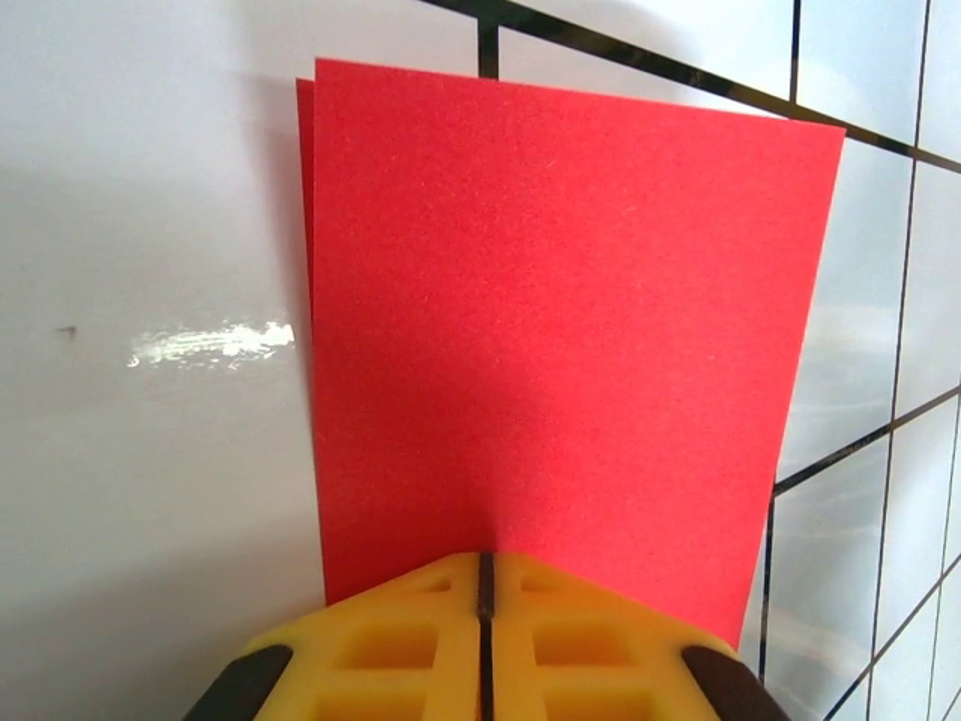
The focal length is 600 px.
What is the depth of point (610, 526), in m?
0.096
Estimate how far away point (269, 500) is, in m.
0.073
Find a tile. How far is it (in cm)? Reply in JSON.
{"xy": [846, 374], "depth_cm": 18.9}
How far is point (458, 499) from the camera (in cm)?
8.4
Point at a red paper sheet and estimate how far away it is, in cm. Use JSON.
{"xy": [565, 278], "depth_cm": 8.1}
